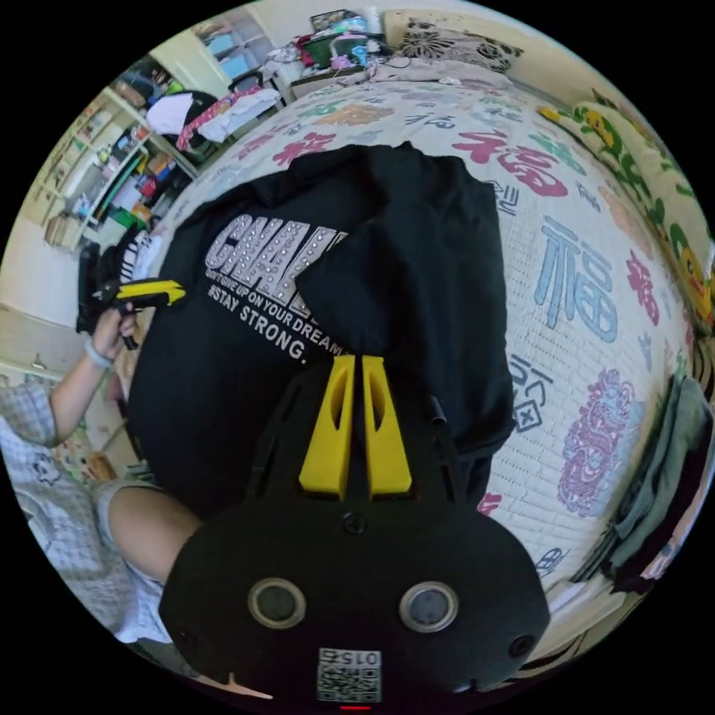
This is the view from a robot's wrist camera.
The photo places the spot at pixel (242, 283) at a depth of 9.4 inches.
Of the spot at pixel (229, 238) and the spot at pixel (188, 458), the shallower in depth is the spot at pixel (188, 458).
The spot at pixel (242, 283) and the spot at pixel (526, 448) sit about 14.5 inches from each other.
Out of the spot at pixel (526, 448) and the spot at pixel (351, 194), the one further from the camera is the spot at pixel (351, 194).
